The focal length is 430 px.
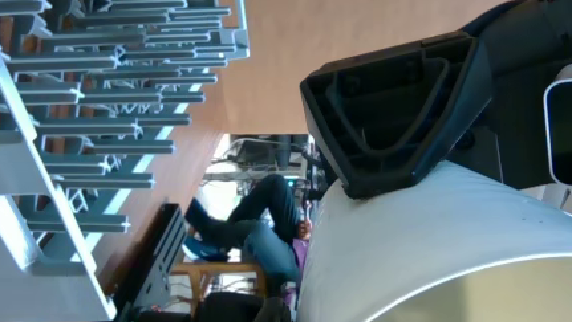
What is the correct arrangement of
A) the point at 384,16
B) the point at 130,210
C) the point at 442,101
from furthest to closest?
the point at 384,16 > the point at 130,210 > the point at 442,101

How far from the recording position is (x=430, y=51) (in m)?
0.13

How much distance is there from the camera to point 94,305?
27.8 cm

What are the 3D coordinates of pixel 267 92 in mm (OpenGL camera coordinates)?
(-38, 141, -889)

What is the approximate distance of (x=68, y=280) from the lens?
0.27 m

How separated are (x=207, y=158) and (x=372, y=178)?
2.420ft

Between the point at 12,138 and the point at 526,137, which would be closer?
the point at 526,137

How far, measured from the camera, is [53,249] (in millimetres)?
267

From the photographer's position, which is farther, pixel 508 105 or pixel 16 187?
pixel 16 187

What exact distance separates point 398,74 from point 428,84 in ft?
0.04

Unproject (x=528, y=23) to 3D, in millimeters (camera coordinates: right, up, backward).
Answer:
(117, 67, -206)

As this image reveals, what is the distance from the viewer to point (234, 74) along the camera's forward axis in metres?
0.88

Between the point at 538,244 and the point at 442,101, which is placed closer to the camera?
the point at 538,244

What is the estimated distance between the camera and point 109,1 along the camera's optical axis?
434mm

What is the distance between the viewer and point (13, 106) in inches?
7.87

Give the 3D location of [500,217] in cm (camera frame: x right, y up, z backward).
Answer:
(3.7, -1.0, -7.4)

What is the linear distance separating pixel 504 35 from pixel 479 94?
0.10 m

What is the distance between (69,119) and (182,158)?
34.8cm

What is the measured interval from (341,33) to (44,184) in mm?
676

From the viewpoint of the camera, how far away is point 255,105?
2.982 feet

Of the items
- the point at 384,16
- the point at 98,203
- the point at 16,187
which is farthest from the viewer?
the point at 384,16

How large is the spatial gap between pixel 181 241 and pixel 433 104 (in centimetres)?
58.2

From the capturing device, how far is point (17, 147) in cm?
21.2
